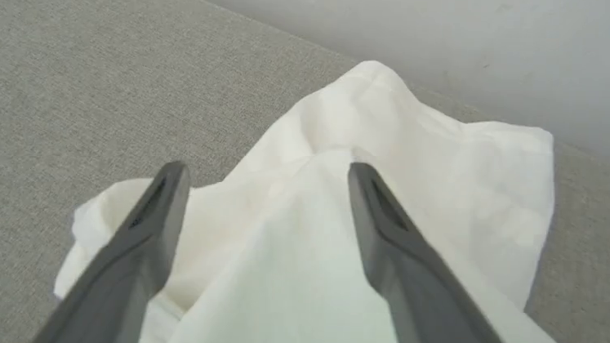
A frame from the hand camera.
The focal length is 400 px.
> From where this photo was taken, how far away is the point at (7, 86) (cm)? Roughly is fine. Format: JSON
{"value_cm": 23}
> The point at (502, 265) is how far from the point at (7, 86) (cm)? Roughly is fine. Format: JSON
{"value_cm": 30}
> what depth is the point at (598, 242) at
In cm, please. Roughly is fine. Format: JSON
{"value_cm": 23}
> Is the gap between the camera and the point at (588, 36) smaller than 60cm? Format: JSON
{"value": true}
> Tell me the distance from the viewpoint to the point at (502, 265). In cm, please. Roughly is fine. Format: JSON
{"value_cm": 21}
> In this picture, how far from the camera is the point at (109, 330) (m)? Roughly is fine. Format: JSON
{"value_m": 0.07}
